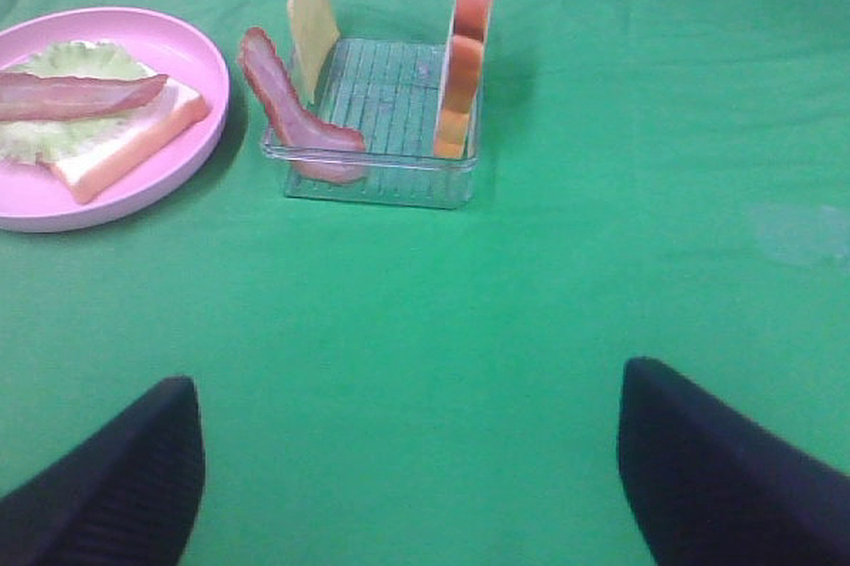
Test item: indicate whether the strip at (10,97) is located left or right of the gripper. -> Left.
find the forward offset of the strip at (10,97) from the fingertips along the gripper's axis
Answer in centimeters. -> Roughly 37.3 cm.
